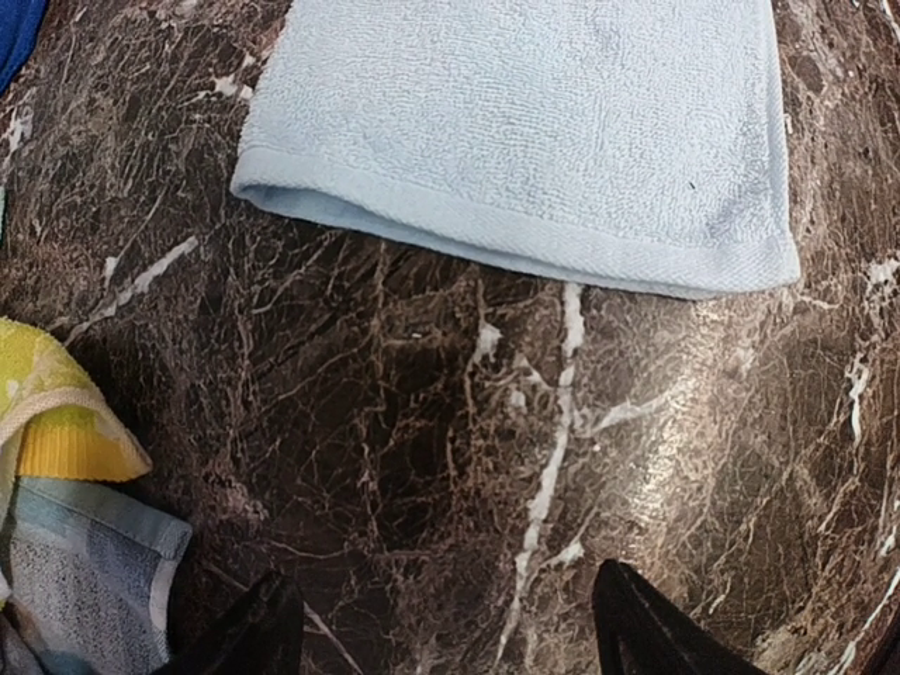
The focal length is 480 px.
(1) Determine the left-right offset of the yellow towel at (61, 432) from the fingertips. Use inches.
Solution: Left by 5.7 inches.
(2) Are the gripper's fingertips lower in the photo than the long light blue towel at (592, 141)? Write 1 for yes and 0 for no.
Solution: 1.
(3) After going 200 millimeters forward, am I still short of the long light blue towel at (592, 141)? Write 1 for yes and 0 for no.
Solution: 0
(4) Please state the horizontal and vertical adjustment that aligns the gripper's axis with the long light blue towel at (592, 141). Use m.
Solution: Right by 0.043 meters, up by 0.088 meters.
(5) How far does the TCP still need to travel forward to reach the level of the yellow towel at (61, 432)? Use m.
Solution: 0.052 meters.
